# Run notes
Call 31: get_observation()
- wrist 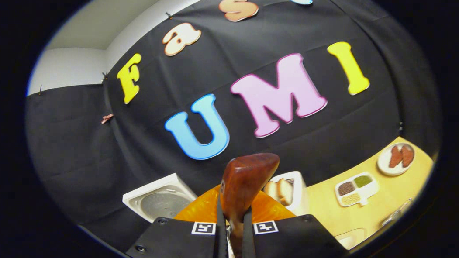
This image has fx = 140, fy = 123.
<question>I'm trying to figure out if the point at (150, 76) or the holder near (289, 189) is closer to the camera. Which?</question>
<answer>the holder near (289, 189)</answer>
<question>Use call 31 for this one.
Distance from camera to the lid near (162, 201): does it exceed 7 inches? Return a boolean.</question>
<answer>true</answer>
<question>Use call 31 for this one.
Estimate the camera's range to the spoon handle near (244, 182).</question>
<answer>2.9 inches</answer>
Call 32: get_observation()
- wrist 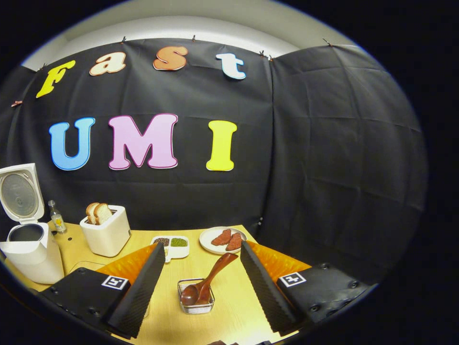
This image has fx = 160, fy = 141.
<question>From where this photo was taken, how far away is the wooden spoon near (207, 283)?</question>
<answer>9.4 inches</answer>
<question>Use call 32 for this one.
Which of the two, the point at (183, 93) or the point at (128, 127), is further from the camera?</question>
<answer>the point at (183, 93)</answer>
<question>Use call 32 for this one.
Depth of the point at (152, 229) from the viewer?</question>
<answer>27.7 inches</answer>
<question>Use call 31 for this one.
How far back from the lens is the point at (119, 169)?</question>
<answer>28.5 inches</answer>
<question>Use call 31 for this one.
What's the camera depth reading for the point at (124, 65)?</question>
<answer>25.2 inches</answer>
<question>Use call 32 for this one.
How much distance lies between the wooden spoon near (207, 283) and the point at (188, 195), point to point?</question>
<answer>22.8 inches</answer>
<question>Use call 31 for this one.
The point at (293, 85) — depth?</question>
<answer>20.5 inches</answer>
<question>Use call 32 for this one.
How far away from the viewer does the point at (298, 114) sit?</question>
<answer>32.9 inches</answer>
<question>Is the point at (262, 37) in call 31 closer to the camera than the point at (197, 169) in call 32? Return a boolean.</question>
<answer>true</answer>
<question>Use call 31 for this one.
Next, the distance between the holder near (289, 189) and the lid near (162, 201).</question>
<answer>15.1 inches</answer>
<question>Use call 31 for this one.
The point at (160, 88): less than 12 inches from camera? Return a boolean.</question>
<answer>false</answer>
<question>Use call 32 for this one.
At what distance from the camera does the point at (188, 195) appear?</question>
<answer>30.5 inches</answer>
